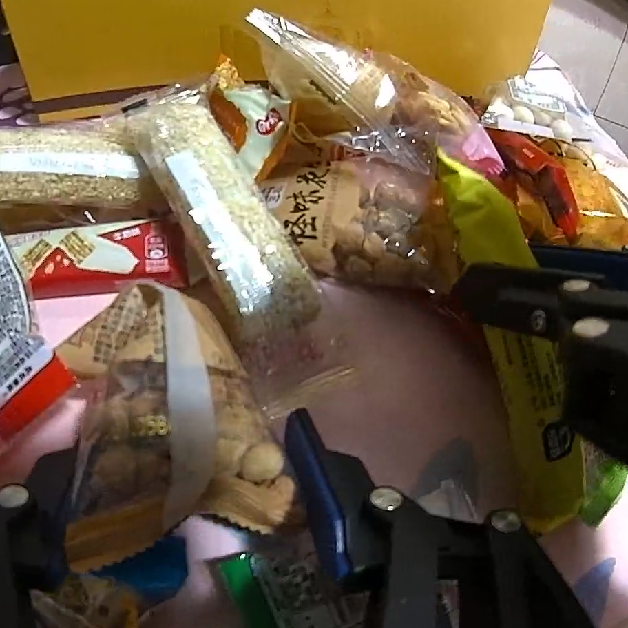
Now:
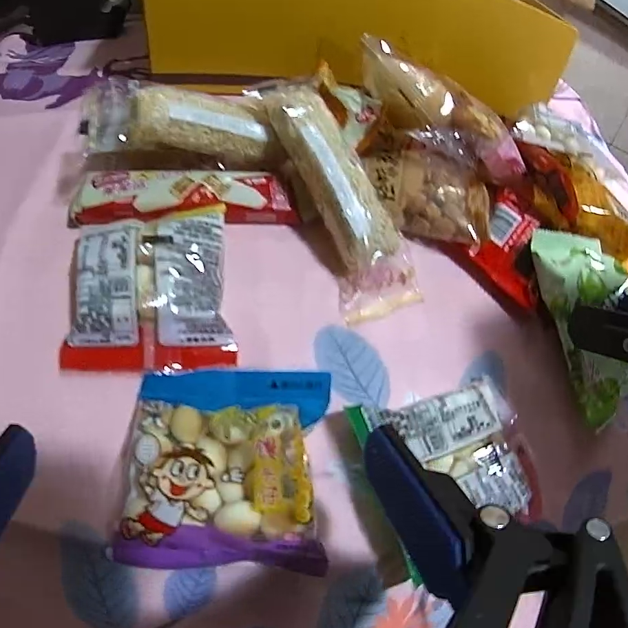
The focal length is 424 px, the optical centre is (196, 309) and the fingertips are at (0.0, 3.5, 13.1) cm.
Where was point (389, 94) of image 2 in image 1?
[301, 90]
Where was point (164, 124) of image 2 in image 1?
out of view
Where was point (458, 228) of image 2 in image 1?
[412, 267]
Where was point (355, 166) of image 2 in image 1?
[250, 200]
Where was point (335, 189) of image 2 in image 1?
[213, 241]
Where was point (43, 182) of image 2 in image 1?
out of view
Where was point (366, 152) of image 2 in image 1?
[280, 173]
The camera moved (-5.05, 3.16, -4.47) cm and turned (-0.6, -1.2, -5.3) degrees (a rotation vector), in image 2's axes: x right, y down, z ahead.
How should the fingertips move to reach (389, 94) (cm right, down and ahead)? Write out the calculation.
Match in image 1: (301, 90)
Lens distortion: too large to triangulate
Estimated depth ~ 18.0 cm
Right of the camera ~ 9.8 cm
Down from the camera ~ -11.0 cm
From the fingertips = (right, down, depth) - fingertips = (9.8, -11.0, 18.0) - (0.0, 3.5, 13.1) = (9.8, -14.5, 4.9) cm
Between the fingers? no
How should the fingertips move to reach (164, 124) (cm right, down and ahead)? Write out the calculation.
Match in image 1: out of view, so can't triangulate
Estimated depth ~ 18.1 cm
Right of the camera ~ -1.5 cm
Down from the camera ~ -8.5 cm
From the fingertips = (right, down, depth) - fingertips = (-1.5, -8.5, 18.1) - (0.0, 3.5, 13.1) = (-1.5, -12.0, 5.0) cm
Between the fingers? no
